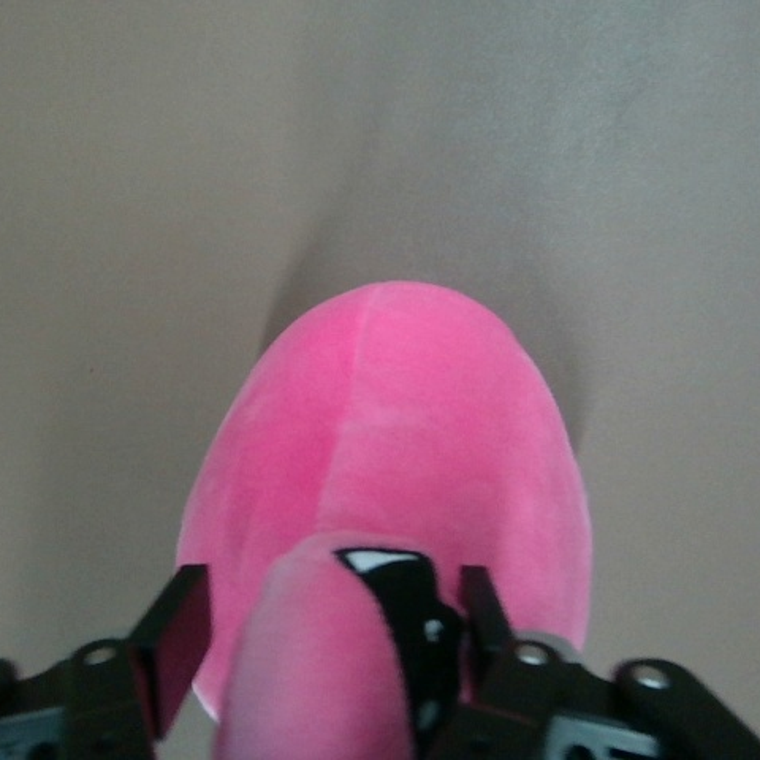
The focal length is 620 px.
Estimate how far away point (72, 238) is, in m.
0.29
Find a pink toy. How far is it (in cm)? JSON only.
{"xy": [391, 452], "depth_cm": 16.0}
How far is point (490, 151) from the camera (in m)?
0.26
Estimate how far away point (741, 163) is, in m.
0.24
